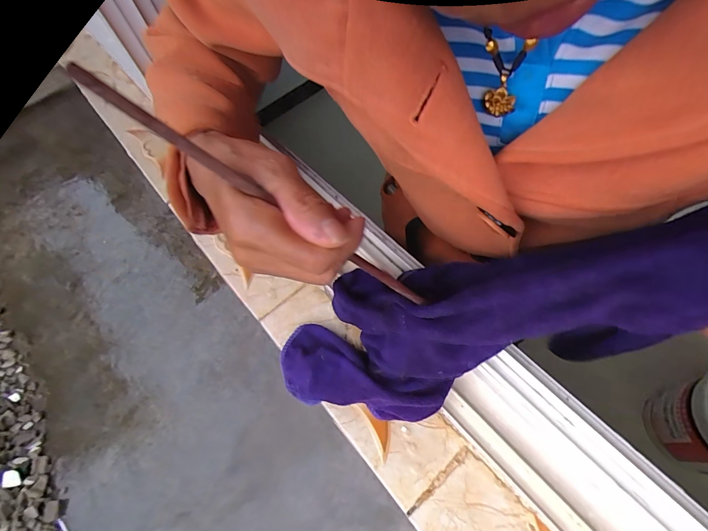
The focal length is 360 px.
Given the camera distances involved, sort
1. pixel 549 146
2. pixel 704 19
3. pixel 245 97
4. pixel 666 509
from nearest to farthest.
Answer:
pixel 704 19 < pixel 549 146 < pixel 666 509 < pixel 245 97

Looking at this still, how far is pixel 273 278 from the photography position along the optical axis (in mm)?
367

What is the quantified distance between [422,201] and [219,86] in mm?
196

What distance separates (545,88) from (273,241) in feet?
0.58

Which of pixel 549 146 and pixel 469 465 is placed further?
pixel 469 465

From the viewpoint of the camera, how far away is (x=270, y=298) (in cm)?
35.6

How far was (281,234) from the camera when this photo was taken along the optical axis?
0.19m

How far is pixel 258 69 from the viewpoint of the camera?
1.119 feet

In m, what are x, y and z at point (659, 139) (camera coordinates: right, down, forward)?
(0.140, -0.058, 0.164)

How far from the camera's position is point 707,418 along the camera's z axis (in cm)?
92.1

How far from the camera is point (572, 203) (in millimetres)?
216

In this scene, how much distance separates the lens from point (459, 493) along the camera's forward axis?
10.25 inches

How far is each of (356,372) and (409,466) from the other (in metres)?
0.08

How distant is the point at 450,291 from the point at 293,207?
0.494 ft

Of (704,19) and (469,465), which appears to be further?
(469,465)

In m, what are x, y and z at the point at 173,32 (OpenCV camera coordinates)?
(-0.161, -0.207, 0.318)

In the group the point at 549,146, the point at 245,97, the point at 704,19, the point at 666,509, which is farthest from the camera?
the point at 245,97

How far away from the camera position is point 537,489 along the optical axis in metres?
0.25

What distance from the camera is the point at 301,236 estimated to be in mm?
196

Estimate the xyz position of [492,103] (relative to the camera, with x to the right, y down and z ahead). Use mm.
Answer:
(84, -98, 217)

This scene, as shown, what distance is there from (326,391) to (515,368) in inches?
5.88

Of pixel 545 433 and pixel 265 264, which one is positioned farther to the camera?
pixel 545 433

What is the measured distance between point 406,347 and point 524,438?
0.11 meters
